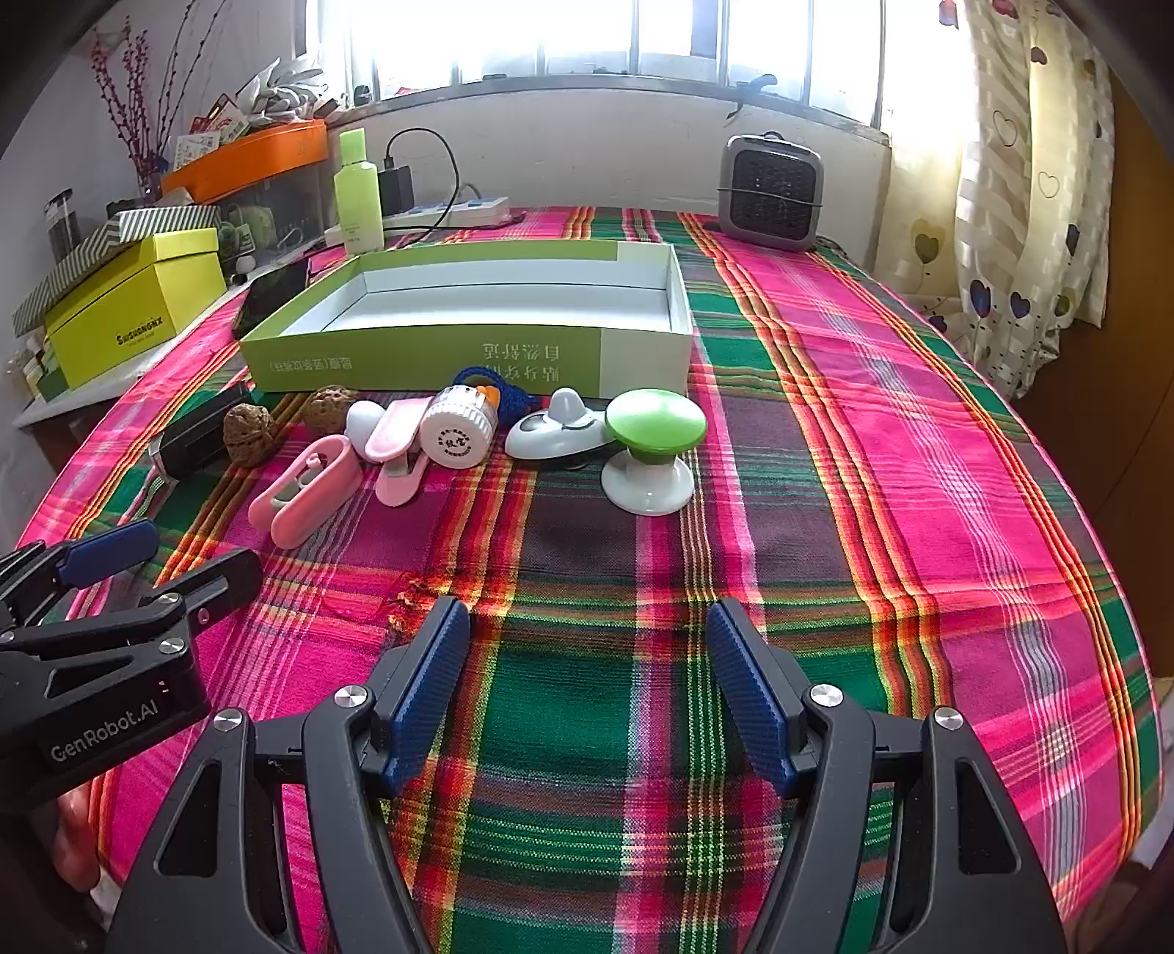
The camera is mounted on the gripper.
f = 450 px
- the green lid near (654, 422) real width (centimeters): 3.2
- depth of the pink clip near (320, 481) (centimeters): 14.3
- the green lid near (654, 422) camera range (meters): 0.140
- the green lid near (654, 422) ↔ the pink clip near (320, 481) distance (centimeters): 11.8
